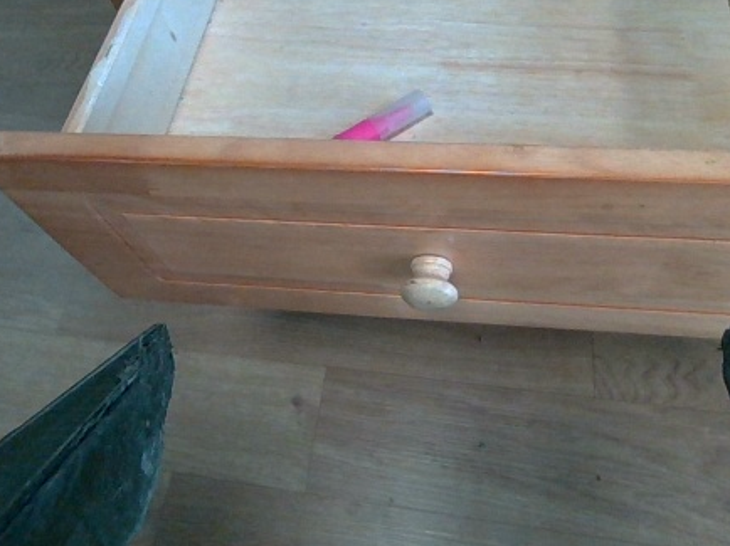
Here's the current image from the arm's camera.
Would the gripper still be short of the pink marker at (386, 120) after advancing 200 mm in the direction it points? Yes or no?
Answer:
Yes
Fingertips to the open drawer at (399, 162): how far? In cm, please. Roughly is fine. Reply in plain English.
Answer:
Right now, the open drawer at (399, 162) is 14 cm from the gripper tips.
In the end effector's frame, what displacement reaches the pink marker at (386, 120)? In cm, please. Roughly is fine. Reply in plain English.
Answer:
Measured from the fingertips in the end effector's frame, the pink marker at (386, 120) lies 1 cm to the left, 8 cm down and 27 cm forward.
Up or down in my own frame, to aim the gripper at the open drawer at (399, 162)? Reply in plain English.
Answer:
To aim directly at the open drawer at (399, 162), the end effector must shift, in its own frame, down.
